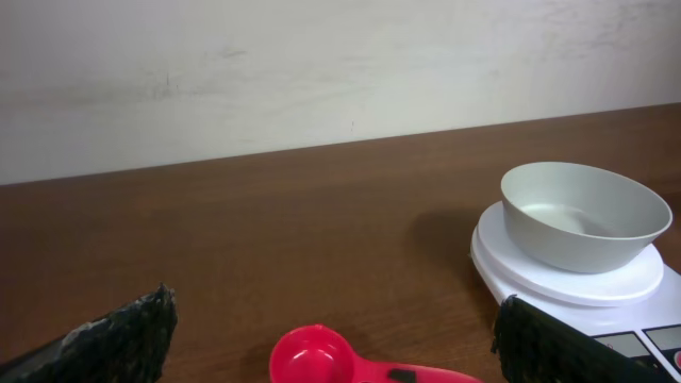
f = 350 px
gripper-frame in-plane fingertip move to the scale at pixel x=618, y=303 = 21.3 cm right, then 11.9 cm down.
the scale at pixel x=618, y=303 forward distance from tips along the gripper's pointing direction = 12.6 cm.
